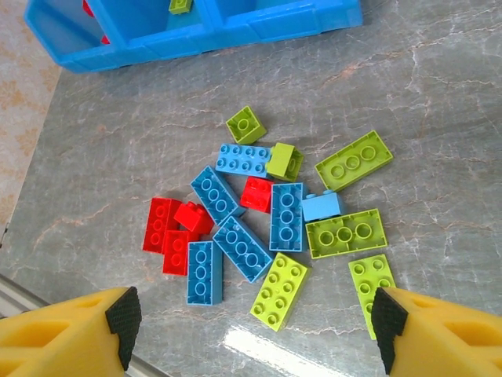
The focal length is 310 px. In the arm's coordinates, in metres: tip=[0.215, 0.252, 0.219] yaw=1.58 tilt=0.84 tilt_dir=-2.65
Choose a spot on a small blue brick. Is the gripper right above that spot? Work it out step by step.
Small blue brick: pixel (245, 249)
Spot straight below the gripper: (362, 280)
Error right in the picture ≈ -0.111 m
Error up in the picture ≈ 0.029 m
Picture right, in the arm's axes = (cos(yaw), sin(yaw)) = (cos(1.58), sin(1.58)) = (-0.009, 1.000)
Picture up, in the arm's axes = (-sin(yaw), cos(yaw)) = (-1.000, -0.009)
Move = error right × picture right + error up × picture up = -0.111 × (-0.009, 1.000) + 0.029 × (-1.000, -0.009) = (-0.028, -0.111) m
Goal = tip + move = (0.215, 0.252) + (-0.028, -0.111) = (0.187, 0.141) m
Distance to move = √((-0.028)² + (-0.111)²) = 0.114 m
Lined up (within 0.02 m)? 0.114 ≥ 0.02, so no
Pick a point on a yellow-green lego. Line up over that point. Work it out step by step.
Yellow-green lego: pixel (286, 276)
Spot straight below the gripper: (362, 280)
Error right in the picture ≈ -0.064 m
Error up in the picture ≈ 0.003 m
Picture right, in the arm's axes = (cos(yaw), sin(yaw)) = (cos(1.58), sin(1.58)) = (-0.009, 1.000)
Picture up, in the arm's axes = (-sin(yaw), cos(yaw)) = (-1.000, -0.009)
Move = error right × picture right + error up × picture up = -0.064 × (-0.009, 1.000) + 0.003 × (-1.000, -0.009) = (-0.002, -0.064) m
Goal = tip + move = (0.215, 0.252) + (-0.002, -0.064) = (0.213, 0.188) m
Distance to move = √((-0.002)² + (-0.064)²) = 0.064 m
Lined up to begin with (within 0.02 m)? 0.064 ≥ 0.02, so no
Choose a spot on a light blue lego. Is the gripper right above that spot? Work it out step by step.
Light blue lego: pixel (215, 192)
Spot straight below the gripper: (362, 280)
Error right in the picture ≈ -0.144 m
Error up in the picture ≈ 0.091 m
Picture right, in the arm's axes = (cos(yaw), sin(yaw)) = (cos(1.58), sin(1.58)) = (-0.009, 1.000)
Picture up, in the arm's axes = (-sin(yaw), cos(yaw)) = (-1.000, -0.009)
Move = error right × picture right + error up × picture up = -0.144 × (-0.009, 1.000) + 0.091 × (-1.000, -0.009) = (-0.090, -0.145) m
Goal = tip + move = (0.215, 0.252) + (-0.090, -0.145) = (0.125, 0.107) m
Distance to move = √((-0.090)² + (-0.145)²) = 0.171 m
Lined up (within 0.02 m)? 0.171 ≥ 0.02, so no
